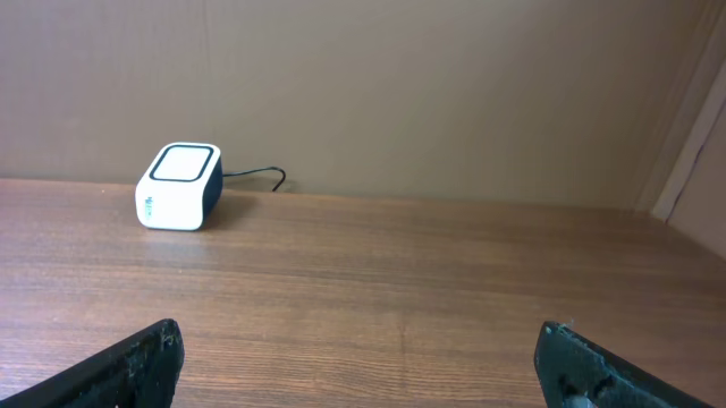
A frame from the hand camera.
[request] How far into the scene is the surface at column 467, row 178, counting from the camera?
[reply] 24.9 inches
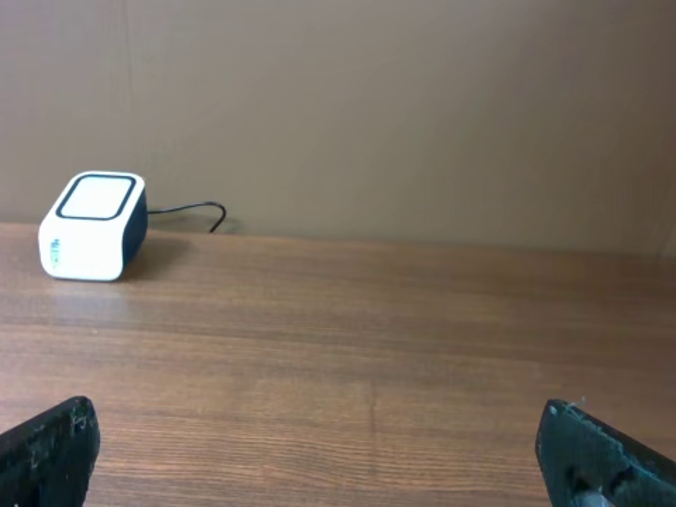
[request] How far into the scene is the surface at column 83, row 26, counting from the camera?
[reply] 20.3 inches
